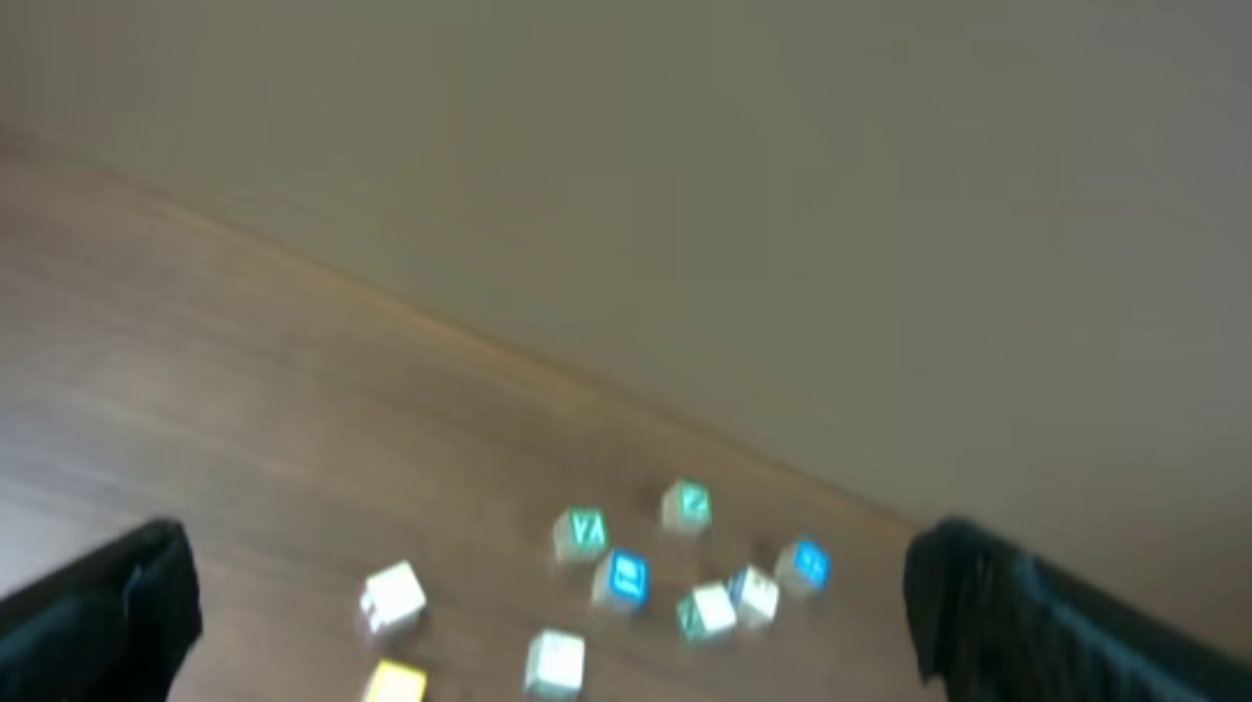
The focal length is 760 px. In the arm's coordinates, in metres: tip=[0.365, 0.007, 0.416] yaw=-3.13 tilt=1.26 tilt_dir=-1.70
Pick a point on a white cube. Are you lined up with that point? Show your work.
White cube: at (555, 652)
Spot straight below the gripper: below the picture
Error right in the picture ~ 0.162 m
Error up in the picture ~ 0.133 m
Picture right, in the arm's axes = (cos(yaw), sin(yaw)) = (cos(-3.13), sin(-3.13)) = (-1.000, -0.012)
Picture up, in the arm's axes = (-sin(yaw), cos(yaw)) = (0.012, -1.000)
Move = error right * picture right + error up * picture up = 0.162 * (-1.000, -0.012) + 0.133 * (0.012, -1.000) = (-0.160, -0.135) m
Goal = tip + move = (0.365, 0.007) + (-0.160, -0.135) = (0.205, -0.128) m
Distance to move = sqrt((-0.160)**2 + (-0.135)**2) = 0.209 m
Lined up (within 0.02 m)? 0.209 >= 0.02, so no
